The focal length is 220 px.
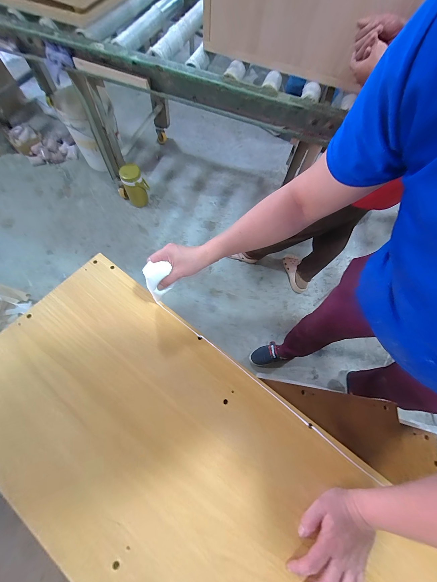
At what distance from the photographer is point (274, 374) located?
3.665ft

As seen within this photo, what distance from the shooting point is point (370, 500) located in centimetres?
31.5

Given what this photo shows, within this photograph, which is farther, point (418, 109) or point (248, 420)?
point (248, 420)

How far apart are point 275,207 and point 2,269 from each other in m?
1.524

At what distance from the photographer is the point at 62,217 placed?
132.6 centimetres

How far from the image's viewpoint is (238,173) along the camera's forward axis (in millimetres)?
1649

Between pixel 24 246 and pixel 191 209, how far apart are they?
3.267ft

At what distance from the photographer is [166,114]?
1.597 metres

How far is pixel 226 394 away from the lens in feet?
1.410

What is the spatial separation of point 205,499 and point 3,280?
1467 millimetres

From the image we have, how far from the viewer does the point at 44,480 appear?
1.174ft

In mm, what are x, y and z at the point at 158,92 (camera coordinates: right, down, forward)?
(-240, -797, 874)

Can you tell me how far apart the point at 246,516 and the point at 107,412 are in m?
0.293

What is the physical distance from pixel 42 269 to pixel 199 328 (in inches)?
38.09

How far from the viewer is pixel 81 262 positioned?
4.223 feet

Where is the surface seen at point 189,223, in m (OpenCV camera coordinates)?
(-0.193, -0.446, 1.432)

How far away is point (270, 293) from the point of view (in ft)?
4.228

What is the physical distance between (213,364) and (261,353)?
721 millimetres

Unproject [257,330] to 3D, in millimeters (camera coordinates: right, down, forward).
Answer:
(215, 217, 1202)

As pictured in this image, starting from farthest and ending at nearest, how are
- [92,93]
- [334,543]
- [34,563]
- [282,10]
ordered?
[92,93] > [282,10] > [34,563] > [334,543]

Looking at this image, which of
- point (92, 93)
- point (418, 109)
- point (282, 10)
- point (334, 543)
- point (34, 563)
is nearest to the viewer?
point (418, 109)

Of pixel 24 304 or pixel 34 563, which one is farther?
pixel 24 304

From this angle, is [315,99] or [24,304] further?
[24,304]
